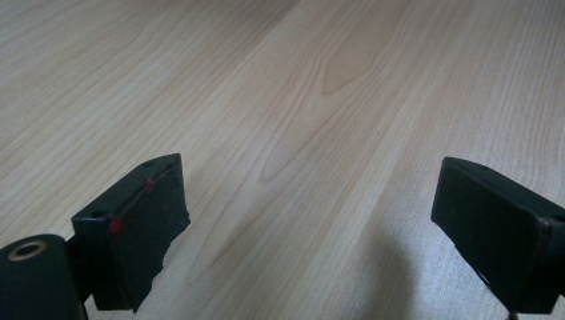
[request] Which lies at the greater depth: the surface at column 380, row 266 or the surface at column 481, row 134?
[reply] surface at column 481, row 134
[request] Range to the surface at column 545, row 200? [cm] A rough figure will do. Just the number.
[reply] 6
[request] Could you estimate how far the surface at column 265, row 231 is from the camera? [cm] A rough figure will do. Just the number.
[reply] 12
